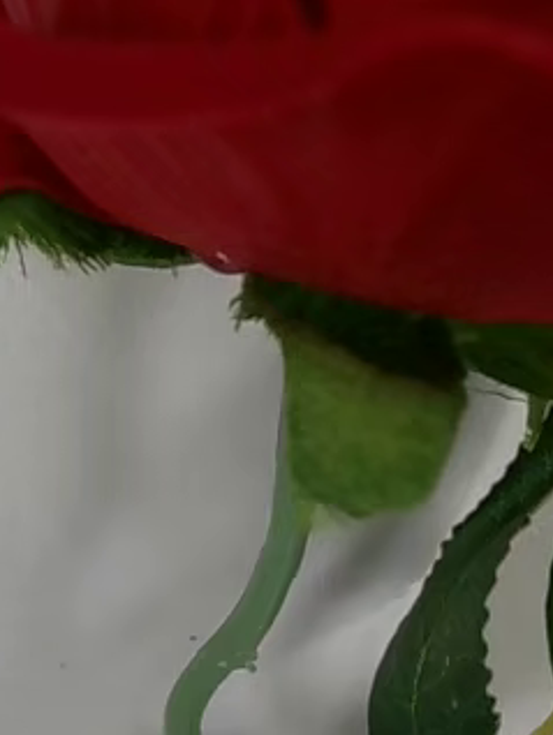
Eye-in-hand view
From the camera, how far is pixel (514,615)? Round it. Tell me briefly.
In this image, the depth of pixel (514,615) is roughly 0.12 metres.

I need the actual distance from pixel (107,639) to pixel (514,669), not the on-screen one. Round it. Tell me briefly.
Taking depth into account, pixel (107,639) and pixel (514,669) are 0.06 metres apart.

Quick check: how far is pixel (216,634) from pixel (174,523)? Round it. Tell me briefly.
The 3D distance between pixel (216,634) and pixel (174,523) comes to 0.02 metres.

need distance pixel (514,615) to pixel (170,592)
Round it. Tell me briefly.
The vector from pixel (514,615) to pixel (170,592) has a length of 0.05 metres.

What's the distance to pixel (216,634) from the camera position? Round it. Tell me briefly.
Looking through the camera, pixel (216,634) is about 0.12 metres away.

